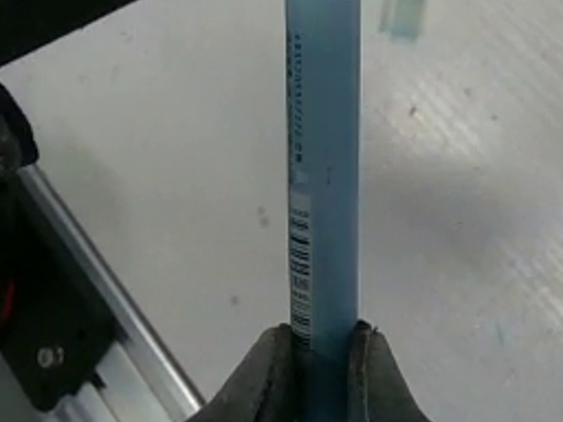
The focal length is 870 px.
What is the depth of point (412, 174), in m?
0.339
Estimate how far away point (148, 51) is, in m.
0.412
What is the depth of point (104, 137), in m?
0.429
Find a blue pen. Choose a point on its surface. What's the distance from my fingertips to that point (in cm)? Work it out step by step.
Where the fingertips would meet: pixel (325, 349), depth ≈ 14.9 cm
Blue pen: pixel (322, 5), depth ≈ 12.4 cm
Forward = object depth - fingertip depth = 12.4 - 14.9 = -2.5 cm
Right of the fingertips ≈ 0.0 cm
Down from the fingertips ≈ -5.2 cm
Straight-line distance = √(forward² + right² + down²) = √((-2.5)² + 0.0² + (-5.2)²) = 5.8 cm
